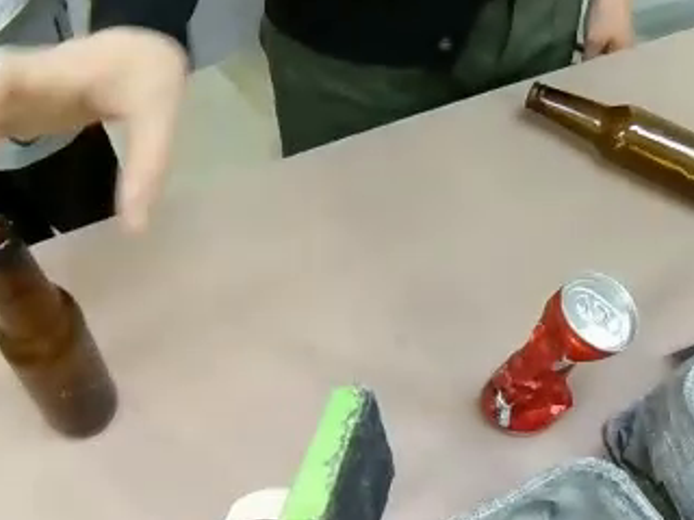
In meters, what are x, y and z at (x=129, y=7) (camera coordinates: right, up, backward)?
(-0.129, 0.142, -0.426)

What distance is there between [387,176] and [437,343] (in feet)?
0.500

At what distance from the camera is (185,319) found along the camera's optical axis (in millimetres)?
546

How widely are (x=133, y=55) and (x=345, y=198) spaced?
24.5 cm

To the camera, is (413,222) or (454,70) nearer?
(413,222)

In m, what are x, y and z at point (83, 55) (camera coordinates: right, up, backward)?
(-0.141, 0.104, -0.389)

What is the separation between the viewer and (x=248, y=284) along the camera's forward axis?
56.3 cm

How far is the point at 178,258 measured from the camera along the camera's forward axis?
1.877ft

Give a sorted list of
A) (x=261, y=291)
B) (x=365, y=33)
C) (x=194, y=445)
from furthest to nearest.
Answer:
(x=365, y=33)
(x=261, y=291)
(x=194, y=445)

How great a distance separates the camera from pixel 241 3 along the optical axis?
2.052m

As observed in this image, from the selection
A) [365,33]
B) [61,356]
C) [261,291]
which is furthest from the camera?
[365,33]

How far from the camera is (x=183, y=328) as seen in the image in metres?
0.542

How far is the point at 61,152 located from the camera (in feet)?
3.551

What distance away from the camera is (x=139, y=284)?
1.829ft

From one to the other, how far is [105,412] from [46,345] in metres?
0.094

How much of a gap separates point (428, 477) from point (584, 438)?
111 mm

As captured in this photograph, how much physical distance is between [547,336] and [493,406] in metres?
0.085

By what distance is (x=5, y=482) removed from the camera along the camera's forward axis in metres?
0.471

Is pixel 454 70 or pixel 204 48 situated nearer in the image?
pixel 454 70

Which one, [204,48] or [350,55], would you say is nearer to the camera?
[350,55]

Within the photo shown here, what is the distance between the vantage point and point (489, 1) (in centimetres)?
67.9

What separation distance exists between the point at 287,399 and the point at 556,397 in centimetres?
17.5

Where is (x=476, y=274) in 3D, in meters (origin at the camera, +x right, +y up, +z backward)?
(0.095, -0.011, -0.578)
